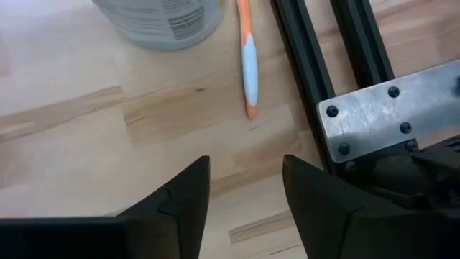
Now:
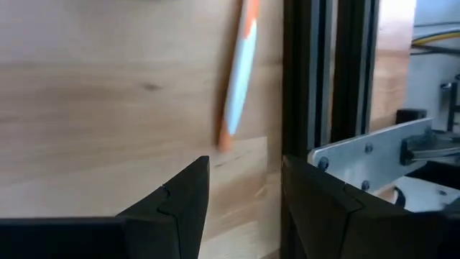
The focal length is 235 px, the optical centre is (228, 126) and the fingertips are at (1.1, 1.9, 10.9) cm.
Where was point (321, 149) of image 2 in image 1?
[327, 100]
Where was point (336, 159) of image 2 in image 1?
[349, 106]
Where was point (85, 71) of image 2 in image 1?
[166, 90]
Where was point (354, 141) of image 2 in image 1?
[370, 88]
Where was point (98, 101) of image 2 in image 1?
[174, 103]
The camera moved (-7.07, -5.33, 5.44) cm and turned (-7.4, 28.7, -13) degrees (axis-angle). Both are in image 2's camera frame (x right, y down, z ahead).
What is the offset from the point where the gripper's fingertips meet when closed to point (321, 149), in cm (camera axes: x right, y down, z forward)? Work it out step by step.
In image 1: (327, 100)
Lens distortion: small
Corrected for the turn = (327, 100) rotated by (7.4, -28.7, 13) degrees = (212, 80)
Disparity in x = 212 - 321 = -109 px
Pixels from centre = 212 - 228 = -16 px
Depth = (focal length * move right - pixels from centre * move ahead) / disparity = (235 * (-7.07) - (-16) * 5.44) / (-109) = (-1661.45 - (-87.04)) / (-109) = -1574.41 / (-109) = 14.4 cm
Right of the camera = (x - centre x) * depth / focal length = (321 - 228) * 14.4 / 235 = 5.7 cm
Down from the camera = (y - centre y) * depth / focal length = (149 - 126) * 14.4 / 235 = 1.4 cm
From the fingertips = (right, down, depth) - fingertips = (5.7, 1.4, 14.4) - (1.1, 1.9, 10.9) = (4.6, -0.5, 3.5) cm
Between the fingers? no
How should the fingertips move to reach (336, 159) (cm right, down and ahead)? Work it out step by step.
In image 1: (349, 106)
Lens distortion: small
Corrected for the turn = (349, 106) rotated by (7.4, -28.7, 13) degrees = (228, 91)
Disparity in x = 228 - 336 = -108 px
Pixels from centre = 228 - 228 = 0 px
Depth = (focal length * move right - pixels from centre * move ahead) / disparity = (235 * (-7.07) - 0 * 5.44) / (-108) = (-1661.45 - 0) / (-108) = -1661.45 / (-108) = 15.4 cm
Right of the camera = (x - centre x) * depth / focal length = (336 - 228) * 15.4 / 235 = 7.1 cm
Down from the camera = (y - centre y) * depth / focal length = (159 - 126) * 15.4 / 235 = 2.2 cm
From the fingertips = (right, down, depth) - fingertips = (7.1, 2.2, 15.4) - (1.1, 1.9, 10.9) = (6.0, 0.3, 4.5) cm
Between the fingers? no
